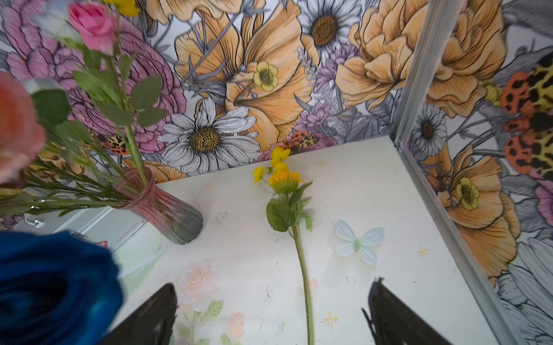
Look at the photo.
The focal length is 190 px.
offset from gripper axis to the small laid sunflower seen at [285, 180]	1.3 in right, 5.1 in down
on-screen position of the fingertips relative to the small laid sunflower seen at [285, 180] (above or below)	below
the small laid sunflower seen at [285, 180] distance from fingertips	15.5 in
